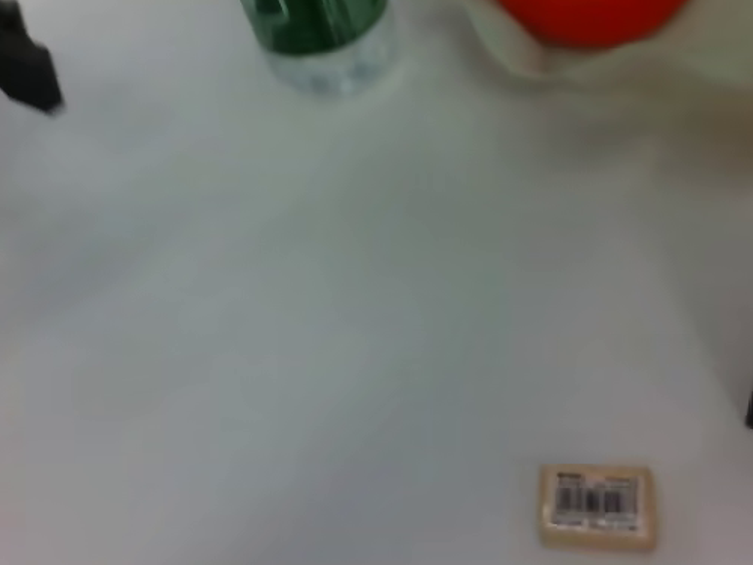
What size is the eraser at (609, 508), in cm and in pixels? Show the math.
Physical size ≈ 3.3 cm
Edge pixels: (539, 506), (656, 510)
Apparent size = √((656 - 539)² + (510 - 506)²) = 117 px
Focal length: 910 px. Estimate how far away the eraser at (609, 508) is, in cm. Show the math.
Distance = focal length · physical size / apparent size = 910 · 3.3 / 117 = 25.7 cm
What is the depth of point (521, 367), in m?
0.31
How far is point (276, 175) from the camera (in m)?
0.38
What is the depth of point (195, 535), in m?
0.30
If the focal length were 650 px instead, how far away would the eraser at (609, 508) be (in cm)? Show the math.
Distance = focal length · physical size / apparent size = 650 · 3.3 / 117 = 18.3 cm
